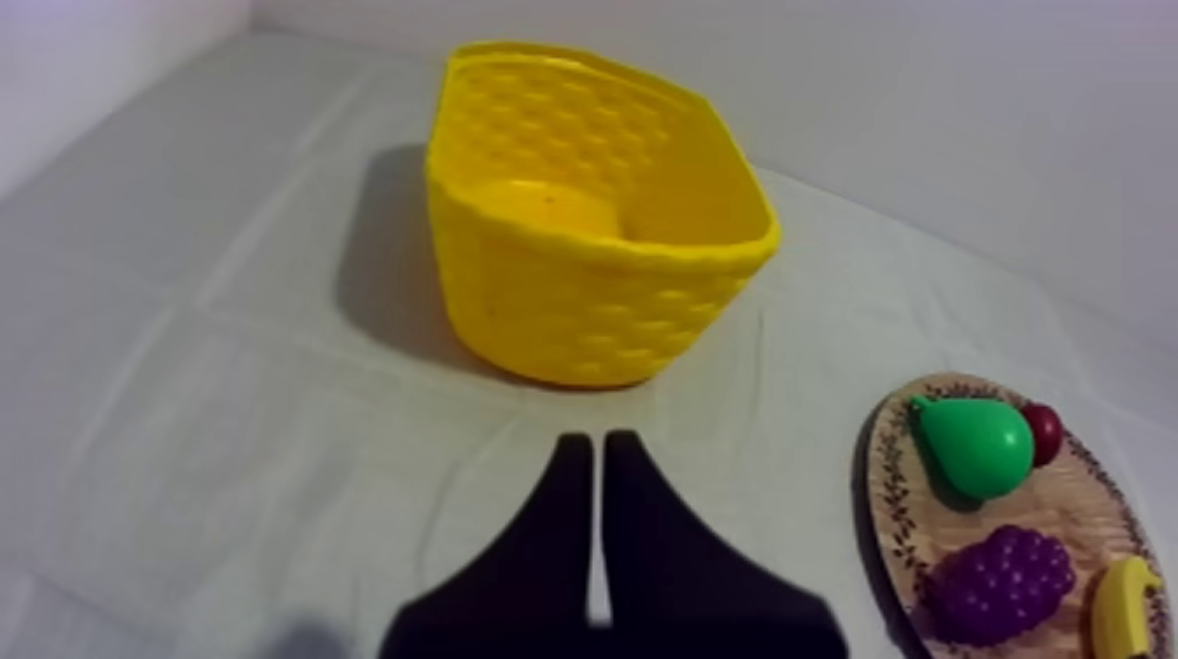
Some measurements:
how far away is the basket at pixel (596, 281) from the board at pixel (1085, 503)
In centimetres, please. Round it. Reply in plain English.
The direct distance between the board at pixel (1085, 503) and the basket at pixel (596, 281) works out to 46 centimetres.
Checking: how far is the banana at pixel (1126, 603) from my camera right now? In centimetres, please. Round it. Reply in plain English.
Looking through the camera, the banana at pixel (1126, 603) is about 33 centimetres away.
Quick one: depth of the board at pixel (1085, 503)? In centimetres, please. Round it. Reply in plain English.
The board at pixel (1085, 503) is at a depth of 44 centimetres.
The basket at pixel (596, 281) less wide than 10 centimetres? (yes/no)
no
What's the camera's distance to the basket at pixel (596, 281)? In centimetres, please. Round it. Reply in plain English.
The basket at pixel (596, 281) sits 32 centimetres from the camera.
